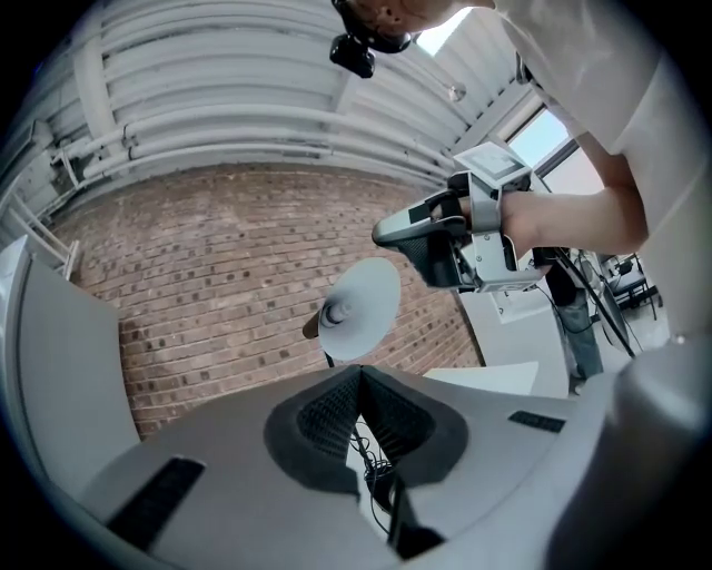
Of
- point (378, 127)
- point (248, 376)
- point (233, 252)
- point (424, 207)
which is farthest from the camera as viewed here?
point (378, 127)

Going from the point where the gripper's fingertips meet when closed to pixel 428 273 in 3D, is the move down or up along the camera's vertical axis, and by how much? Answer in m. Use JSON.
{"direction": "up", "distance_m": 0.066}

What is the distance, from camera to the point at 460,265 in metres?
0.179

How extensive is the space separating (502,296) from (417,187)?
1604 millimetres

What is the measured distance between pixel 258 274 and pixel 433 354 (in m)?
1.149

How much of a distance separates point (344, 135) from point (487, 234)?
65.15 inches

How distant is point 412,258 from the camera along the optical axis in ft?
0.688

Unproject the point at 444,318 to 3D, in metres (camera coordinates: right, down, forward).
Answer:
(0.656, 0.273, 1.180)

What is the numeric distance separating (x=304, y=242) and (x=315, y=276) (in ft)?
0.743

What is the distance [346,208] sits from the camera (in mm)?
1199

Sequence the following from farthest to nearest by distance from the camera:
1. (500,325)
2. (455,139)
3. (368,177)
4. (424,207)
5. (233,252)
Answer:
(455,139) → (368,177) → (500,325) → (233,252) → (424,207)

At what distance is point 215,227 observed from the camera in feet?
2.417

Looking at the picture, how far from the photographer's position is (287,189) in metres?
1.040

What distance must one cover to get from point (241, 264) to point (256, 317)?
284mm

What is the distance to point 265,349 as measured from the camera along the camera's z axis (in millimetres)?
658

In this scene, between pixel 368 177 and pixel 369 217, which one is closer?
pixel 369 217

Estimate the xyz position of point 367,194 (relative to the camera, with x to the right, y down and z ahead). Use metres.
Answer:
(0.085, -0.789, 1.386)

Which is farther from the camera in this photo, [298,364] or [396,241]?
[298,364]

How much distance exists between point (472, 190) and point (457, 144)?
2.935 meters

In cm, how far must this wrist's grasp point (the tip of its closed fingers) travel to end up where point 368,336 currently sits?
16.5

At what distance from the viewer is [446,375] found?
2.469 ft

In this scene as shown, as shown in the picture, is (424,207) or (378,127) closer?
(424,207)

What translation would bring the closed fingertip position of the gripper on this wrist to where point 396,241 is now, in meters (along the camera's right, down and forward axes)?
(0.039, -0.104, 0.087)

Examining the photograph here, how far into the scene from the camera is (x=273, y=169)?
3.487 ft

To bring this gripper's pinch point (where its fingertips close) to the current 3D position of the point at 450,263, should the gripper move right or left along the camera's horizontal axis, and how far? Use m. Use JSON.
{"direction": "right", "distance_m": 0.101}

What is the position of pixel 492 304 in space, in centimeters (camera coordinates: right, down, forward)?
(98.7, 15.8, 104.1)

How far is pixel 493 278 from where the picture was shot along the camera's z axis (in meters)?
0.139
